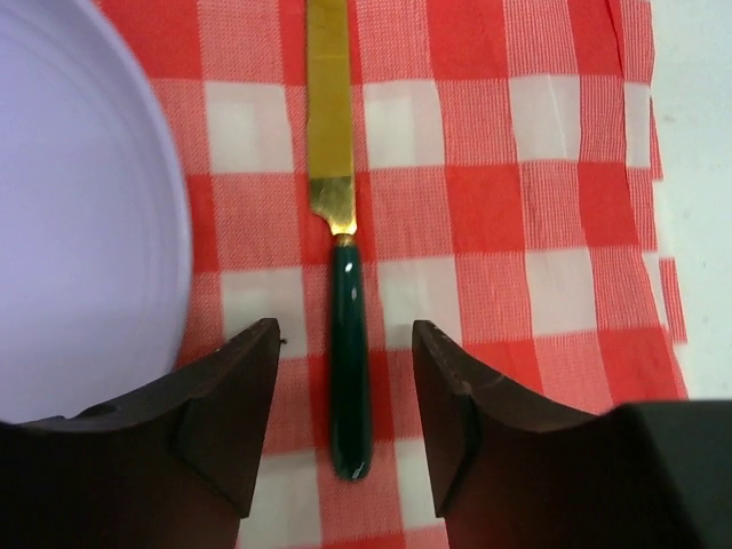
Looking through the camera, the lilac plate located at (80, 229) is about 14.1 cm away.
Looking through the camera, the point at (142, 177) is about 13.7 cm away.
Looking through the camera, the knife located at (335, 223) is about 15.6 cm away.
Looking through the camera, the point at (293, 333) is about 15.6 cm away.
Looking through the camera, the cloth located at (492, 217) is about 16.4 cm away.
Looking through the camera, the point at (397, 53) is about 16.2 cm away.
